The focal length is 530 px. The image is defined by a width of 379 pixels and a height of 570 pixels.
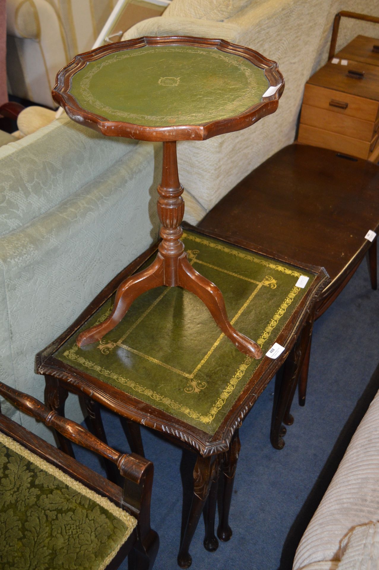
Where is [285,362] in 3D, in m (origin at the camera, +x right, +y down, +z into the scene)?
(0.27, 0.22, 1.50)

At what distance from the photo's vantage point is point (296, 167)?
2.04m

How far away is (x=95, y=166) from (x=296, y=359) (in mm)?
745

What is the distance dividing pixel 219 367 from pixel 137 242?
526 millimetres

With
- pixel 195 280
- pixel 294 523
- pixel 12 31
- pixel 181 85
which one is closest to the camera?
pixel 181 85

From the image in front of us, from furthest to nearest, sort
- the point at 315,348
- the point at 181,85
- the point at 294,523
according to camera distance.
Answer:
the point at 315,348 > the point at 294,523 > the point at 181,85

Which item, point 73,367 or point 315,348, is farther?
point 315,348

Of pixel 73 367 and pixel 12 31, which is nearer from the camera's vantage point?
pixel 73 367

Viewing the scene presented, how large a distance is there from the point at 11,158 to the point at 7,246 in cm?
23

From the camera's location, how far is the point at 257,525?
151 cm

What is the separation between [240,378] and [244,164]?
1.08 meters

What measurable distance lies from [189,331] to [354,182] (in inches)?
41.0

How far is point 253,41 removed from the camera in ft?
5.49

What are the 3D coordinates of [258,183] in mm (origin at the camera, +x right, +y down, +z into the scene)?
(258, -379, 1970)

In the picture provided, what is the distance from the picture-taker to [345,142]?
2367 mm

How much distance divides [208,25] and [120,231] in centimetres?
69

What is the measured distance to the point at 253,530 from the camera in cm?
150

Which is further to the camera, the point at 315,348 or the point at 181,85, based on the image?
the point at 315,348

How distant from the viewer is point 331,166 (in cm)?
206

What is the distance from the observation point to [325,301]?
1.65 meters

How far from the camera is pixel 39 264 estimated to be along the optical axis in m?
1.17

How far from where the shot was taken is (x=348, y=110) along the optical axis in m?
2.28

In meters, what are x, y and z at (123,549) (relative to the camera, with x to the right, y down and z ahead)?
(-0.13, 0.52, 1.04)
